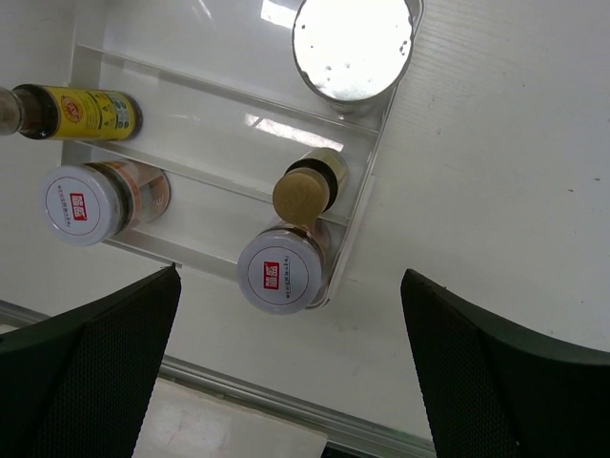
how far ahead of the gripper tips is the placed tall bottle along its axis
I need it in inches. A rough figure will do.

4

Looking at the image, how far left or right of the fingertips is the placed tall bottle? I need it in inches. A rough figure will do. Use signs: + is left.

-1

